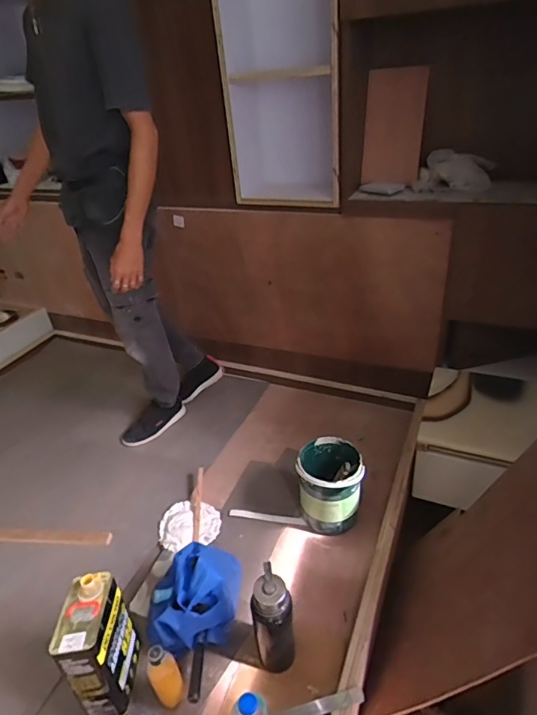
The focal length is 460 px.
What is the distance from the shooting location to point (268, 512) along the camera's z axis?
51.12 inches

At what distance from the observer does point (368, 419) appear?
1.594 meters

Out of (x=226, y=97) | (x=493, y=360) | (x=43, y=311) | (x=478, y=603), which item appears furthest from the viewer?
(x=43, y=311)

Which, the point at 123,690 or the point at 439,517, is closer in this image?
the point at 123,690

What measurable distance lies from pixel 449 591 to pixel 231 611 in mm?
470

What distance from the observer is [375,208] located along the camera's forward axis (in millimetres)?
1340

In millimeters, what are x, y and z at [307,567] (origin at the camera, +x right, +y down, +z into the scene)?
(100, 546, 1189)

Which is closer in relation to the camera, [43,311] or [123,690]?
[123,690]

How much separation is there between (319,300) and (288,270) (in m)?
0.151

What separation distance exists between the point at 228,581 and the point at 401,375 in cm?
88.6

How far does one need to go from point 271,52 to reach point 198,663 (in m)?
1.642

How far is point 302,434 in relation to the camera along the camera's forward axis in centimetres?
167.3

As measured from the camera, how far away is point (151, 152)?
1.105m

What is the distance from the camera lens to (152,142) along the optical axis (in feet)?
3.567

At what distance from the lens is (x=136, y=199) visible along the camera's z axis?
44.11 inches

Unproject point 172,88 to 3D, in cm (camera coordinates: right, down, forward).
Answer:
(-31.2, -87.3, 148.4)

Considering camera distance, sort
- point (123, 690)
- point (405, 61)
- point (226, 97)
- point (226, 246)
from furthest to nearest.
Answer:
point (226, 246) > point (226, 97) > point (405, 61) > point (123, 690)

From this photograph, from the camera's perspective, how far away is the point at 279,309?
1775 millimetres

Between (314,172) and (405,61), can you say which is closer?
(405,61)

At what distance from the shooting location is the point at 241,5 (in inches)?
53.87

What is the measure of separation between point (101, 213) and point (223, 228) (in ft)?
1.708

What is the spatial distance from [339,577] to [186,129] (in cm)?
145.7

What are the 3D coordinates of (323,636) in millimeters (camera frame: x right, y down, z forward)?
(124, 631, 1034)
